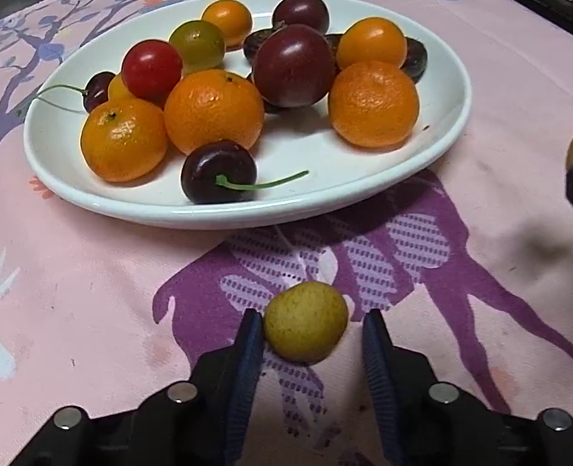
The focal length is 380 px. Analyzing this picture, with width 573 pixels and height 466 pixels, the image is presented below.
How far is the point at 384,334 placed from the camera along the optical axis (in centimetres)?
10.2

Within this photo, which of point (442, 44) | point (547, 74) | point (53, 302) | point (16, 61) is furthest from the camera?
point (16, 61)

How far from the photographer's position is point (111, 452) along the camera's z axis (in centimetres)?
6.6

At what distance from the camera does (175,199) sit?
0.160 m

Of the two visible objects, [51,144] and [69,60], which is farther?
[69,60]

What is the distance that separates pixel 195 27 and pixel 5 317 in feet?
0.644

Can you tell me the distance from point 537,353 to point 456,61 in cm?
16.2

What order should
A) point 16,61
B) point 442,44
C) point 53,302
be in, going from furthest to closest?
point 16,61 > point 442,44 > point 53,302

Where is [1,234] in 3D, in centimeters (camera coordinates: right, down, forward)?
(-15.1, 0.1, 16.2)

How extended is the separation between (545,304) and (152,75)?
7.67 inches

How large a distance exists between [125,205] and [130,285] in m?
0.038

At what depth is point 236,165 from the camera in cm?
14.0

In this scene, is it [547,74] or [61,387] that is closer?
[61,387]

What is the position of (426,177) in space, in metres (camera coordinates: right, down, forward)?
(0.068, -0.027, 0.176)

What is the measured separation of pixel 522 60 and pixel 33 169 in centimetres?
34.6

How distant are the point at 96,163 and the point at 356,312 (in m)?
0.125

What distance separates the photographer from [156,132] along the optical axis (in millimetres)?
158

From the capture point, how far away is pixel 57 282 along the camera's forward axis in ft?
0.471

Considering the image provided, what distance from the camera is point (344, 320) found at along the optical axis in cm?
11.9

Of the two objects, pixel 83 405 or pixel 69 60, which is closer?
pixel 83 405

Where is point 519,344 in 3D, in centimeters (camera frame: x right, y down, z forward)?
(8.7, 4.3, 12.1)

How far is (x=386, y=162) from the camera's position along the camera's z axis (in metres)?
0.170

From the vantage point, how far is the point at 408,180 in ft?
0.573
